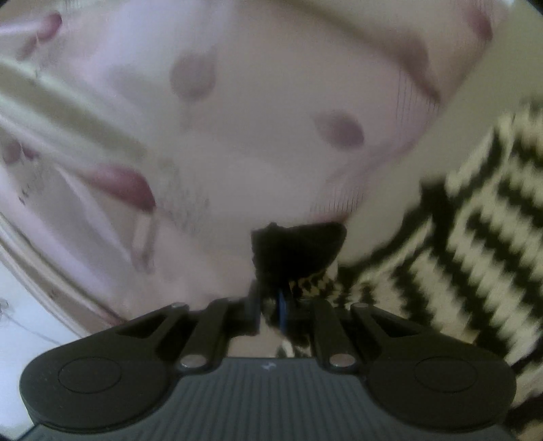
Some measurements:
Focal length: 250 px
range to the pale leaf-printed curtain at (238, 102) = 13.2 inches
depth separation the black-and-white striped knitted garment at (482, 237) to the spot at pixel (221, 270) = 17.0 inches
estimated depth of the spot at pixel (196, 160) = 15.0 inches
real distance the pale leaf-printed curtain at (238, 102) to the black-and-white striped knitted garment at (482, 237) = 13.5 inches
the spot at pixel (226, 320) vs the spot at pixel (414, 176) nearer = The spot at pixel (226, 320)
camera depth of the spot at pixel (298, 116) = 13.5 inches
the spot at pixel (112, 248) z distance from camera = 22.7 inches
